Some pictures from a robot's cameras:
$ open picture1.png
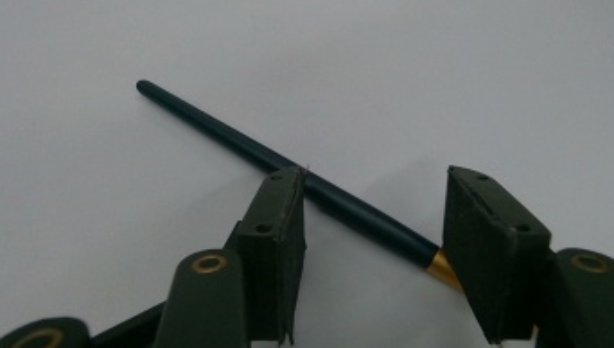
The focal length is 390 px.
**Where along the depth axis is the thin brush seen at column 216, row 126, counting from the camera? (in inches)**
5.1 inches.

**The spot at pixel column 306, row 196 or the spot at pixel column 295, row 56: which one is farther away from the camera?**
The spot at pixel column 295, row 56.

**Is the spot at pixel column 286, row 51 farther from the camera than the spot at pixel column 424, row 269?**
Yes.

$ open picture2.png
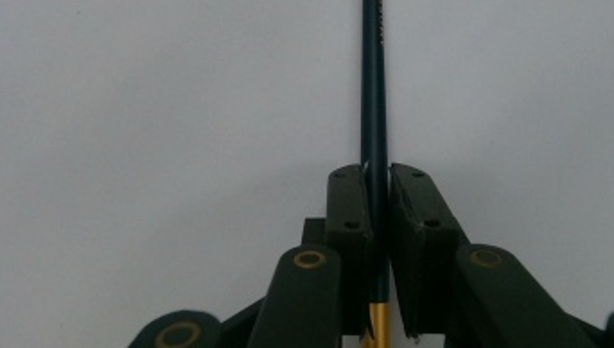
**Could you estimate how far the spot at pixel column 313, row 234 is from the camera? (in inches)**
3.4 inches.

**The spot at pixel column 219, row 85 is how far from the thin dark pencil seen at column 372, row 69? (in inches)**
1.8 inches.

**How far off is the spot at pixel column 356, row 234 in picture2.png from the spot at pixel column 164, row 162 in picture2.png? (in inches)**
2.8 inches.

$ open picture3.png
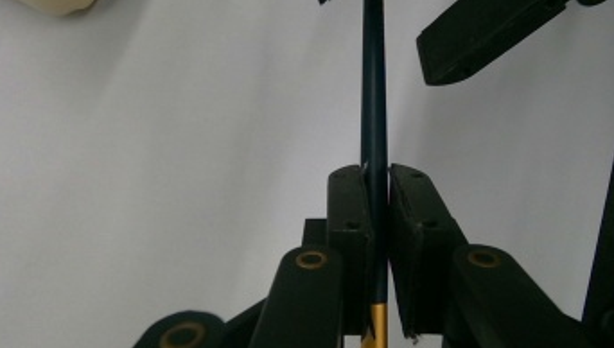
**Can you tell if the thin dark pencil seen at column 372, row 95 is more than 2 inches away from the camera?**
Yes.

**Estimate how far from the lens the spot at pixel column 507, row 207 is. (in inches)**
7.4 inches.

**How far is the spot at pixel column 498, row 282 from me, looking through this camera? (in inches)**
2.5 inches.

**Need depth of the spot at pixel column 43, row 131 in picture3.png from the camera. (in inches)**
8.2 inches.

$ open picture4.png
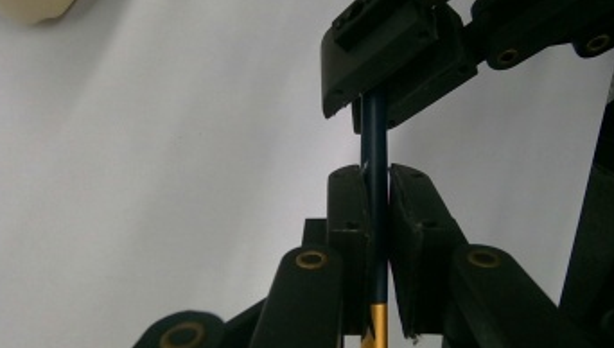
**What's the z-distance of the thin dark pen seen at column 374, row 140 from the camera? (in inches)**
3.7 inches.

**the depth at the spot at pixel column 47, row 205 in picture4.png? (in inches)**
7.7 inches.

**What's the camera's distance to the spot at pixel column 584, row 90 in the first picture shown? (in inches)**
5.4 inches.

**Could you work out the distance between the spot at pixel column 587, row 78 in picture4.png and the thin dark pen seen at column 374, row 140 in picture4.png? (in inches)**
7.1 inches.

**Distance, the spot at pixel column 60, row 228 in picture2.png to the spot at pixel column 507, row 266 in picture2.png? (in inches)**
4.8 inches.

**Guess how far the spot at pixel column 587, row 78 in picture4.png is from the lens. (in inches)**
7.9 inches.

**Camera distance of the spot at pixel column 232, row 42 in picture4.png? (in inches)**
8.2 inches.

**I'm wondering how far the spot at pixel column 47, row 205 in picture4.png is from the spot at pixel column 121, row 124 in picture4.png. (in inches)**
2.0 inches.

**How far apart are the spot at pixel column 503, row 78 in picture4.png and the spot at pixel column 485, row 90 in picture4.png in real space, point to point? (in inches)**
0.5 inches.

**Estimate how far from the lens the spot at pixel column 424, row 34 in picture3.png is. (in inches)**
4.9 inches.

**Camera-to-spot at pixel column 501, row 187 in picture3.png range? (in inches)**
7.4 inches.

